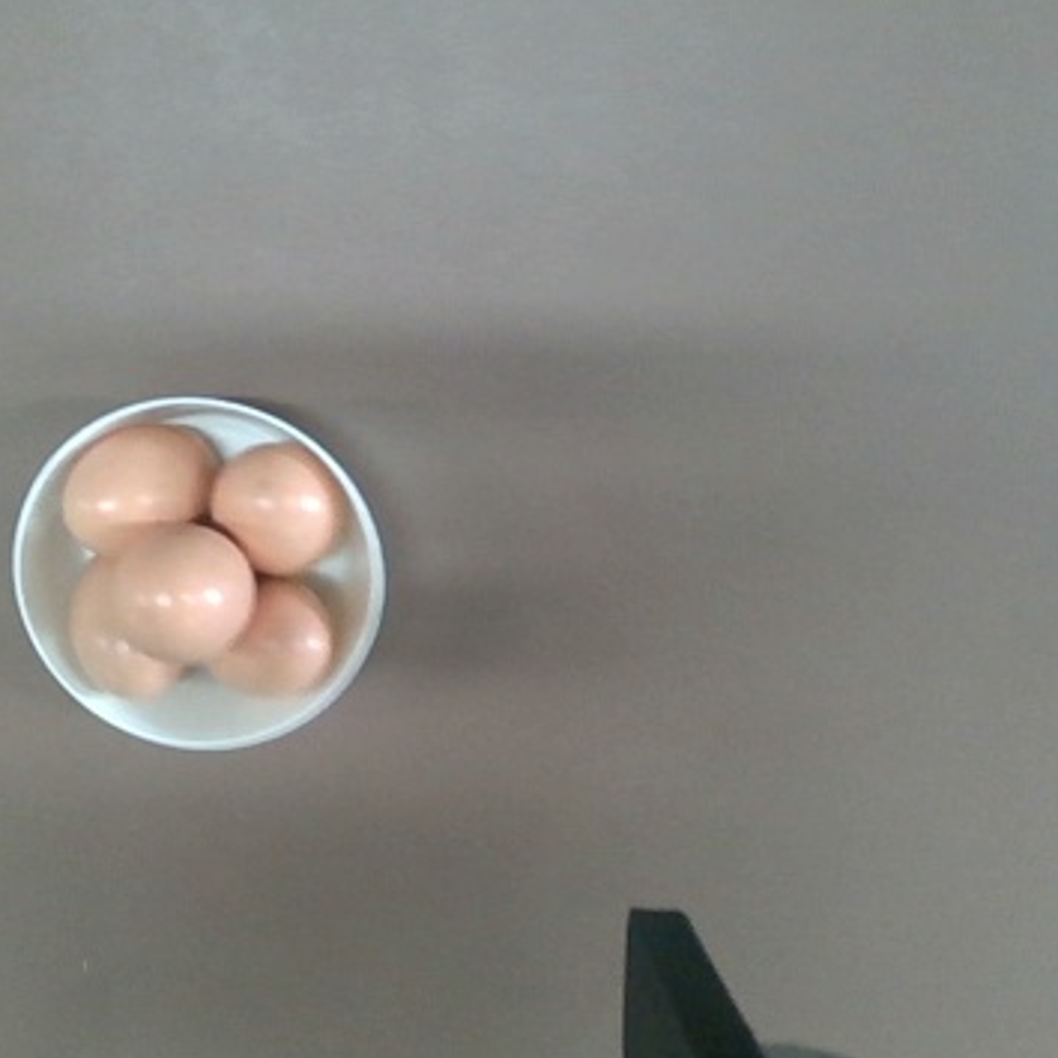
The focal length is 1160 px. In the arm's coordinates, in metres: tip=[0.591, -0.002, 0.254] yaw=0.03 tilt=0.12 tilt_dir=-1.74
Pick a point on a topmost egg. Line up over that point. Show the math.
Topmost egg: at (144, 479)
Going straight down, the gripper lands at: (350, 542)
Gap right in the picture ≈ -0.063 m
Gap up in the picture ≈ 0.024 m
Picture right, in the arm's axes = (cos(yaw), sin(yaw)) = (cos(0.03), sin(0.03)) = (1.000, 0.030)
Picture up, in the arm's axes = (-sin(yaw), cos(yaw)) = (-0.030, 1.000)
Move = gap right × picture right + gap up × picture up = -0.063 × (1.000, 0.030) + 0.024 × (-0.030, 1.000) = (-0.064, 0.022) m
Goal = tip + move = (0.591, -0.002) + (-0.064, 0.022) = (0.527, 0.020) m
Distance to move = √((-0.064)² + 0.022²) = 0.068 m
Lined up already (within 0.02 m)? 0.068 ≥ 0.02, so no
